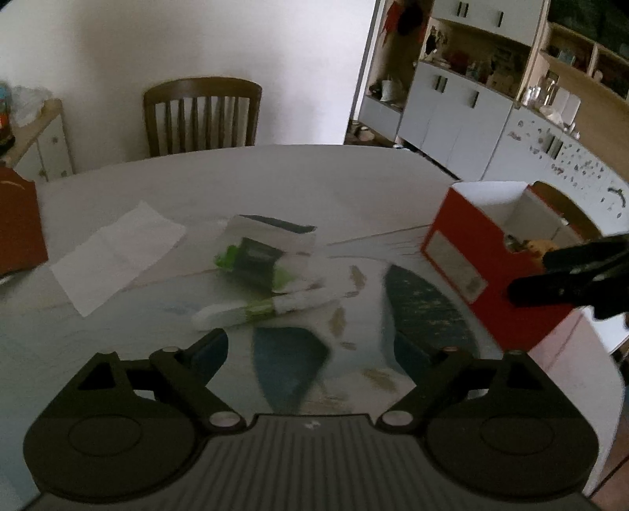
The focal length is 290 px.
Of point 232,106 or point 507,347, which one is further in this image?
point 232,106

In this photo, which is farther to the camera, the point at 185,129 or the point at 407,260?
the point at 185,129

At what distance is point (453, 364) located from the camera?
8.3cm

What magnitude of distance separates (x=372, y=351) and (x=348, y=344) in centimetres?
2.5

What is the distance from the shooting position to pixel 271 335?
264 millimetres

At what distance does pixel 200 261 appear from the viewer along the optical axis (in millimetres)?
312

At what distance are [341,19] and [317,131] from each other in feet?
1.88

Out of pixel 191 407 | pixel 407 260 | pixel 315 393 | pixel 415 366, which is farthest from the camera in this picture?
pixel 407 260

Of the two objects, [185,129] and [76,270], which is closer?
[76,270]

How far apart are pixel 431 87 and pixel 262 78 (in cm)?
173.7

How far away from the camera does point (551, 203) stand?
80.1cm

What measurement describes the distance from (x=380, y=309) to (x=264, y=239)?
14.2cm

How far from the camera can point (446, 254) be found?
349 mm

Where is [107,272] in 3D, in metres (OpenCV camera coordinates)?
(-0.229, 0.012, 0.273)

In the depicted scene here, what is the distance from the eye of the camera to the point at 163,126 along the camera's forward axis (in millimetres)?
949

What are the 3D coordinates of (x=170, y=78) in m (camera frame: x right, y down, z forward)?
(-0.526, -0.682, 0.844)

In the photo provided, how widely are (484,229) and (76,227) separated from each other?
1.716ft

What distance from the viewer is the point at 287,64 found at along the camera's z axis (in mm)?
1016

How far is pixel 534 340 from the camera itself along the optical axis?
0.25 meters

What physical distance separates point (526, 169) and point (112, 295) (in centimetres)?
221.9

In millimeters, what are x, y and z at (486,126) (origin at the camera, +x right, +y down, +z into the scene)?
(1283, -995, 1727)

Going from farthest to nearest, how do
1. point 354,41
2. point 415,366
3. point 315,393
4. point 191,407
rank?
1. point 354,41
2. point 315,393
3. point 415,366
4. point 191,407

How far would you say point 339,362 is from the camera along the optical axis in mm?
256
